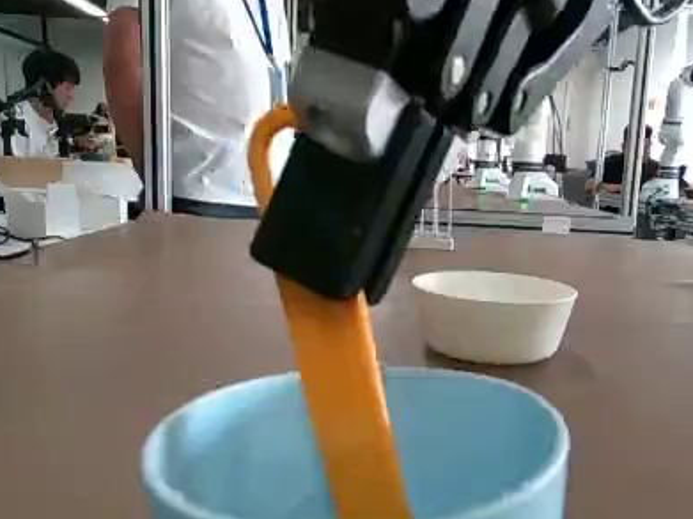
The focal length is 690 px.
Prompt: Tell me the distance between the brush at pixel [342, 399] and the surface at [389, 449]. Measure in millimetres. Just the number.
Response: 14

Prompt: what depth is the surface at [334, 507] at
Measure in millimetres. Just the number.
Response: 137

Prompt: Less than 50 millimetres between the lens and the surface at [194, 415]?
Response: Nope

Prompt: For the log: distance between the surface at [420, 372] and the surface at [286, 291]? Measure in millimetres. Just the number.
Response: 37

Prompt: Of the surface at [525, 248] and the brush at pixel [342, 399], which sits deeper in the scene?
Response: surface at [525, 248]

